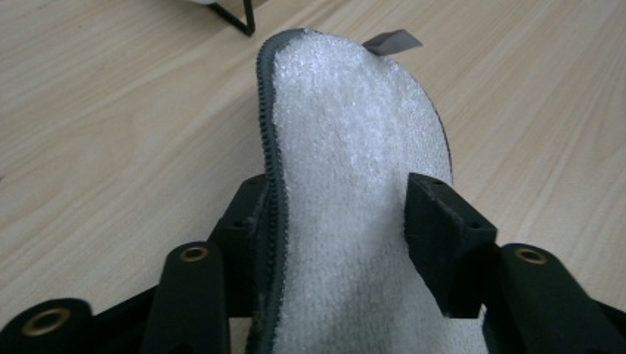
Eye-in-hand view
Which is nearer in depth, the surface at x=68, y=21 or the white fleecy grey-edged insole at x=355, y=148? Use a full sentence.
From the camera's viewpoint, the closer of the surface at x=68, y=21 and the white fleecy grey-edged insole at x=355, y=148 is the white fleecy grey-edged insole at x=355, y=148.

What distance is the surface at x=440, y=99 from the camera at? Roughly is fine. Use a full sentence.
The surface at x=440, y=99 is at a depth of 171 mm.

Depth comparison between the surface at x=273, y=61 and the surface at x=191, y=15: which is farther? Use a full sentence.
Between the surface at x=273, y=61 and the surface at x=191, y=15, the greater distance from the camera belongs to the surface at x=191, y=15.

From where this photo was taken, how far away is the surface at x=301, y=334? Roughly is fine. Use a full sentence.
The range from the camera to the surface at x=301, y=334 is 80 mm.

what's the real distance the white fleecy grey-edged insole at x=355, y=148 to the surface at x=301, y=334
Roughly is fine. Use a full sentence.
The segment joining the white fleecy grey-edged insole at x=355, y=148 and the surface at x=301, y=334 has a length of 60 mm.

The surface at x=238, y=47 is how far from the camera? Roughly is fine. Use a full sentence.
The scene depth at the surface at x=238, y=47 is 174 mm.

